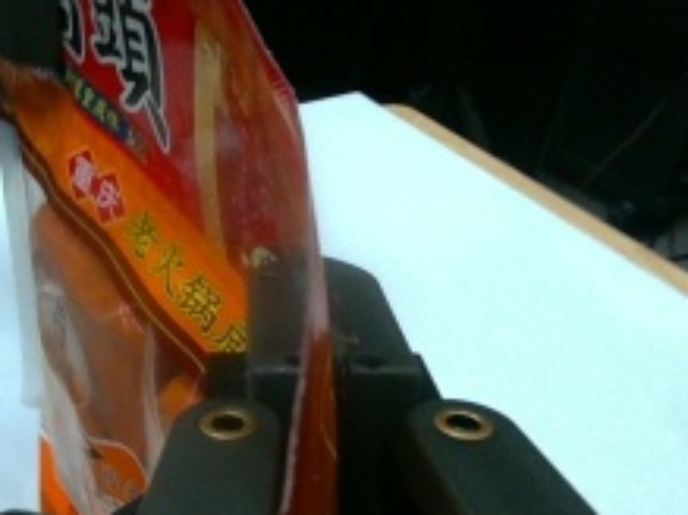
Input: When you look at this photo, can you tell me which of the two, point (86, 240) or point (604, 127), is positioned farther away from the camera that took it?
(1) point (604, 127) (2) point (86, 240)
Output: (1) point (604, 127)
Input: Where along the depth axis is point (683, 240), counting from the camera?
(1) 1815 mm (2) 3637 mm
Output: (1) 1815 mm
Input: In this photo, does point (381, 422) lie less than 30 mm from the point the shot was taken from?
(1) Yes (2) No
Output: (2) No
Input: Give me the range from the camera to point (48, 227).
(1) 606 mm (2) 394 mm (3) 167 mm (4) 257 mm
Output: (3) 167 mm
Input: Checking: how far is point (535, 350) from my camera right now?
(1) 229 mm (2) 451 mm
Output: (2) 451 mm
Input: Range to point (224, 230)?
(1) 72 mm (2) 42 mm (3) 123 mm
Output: (3) 123 mm
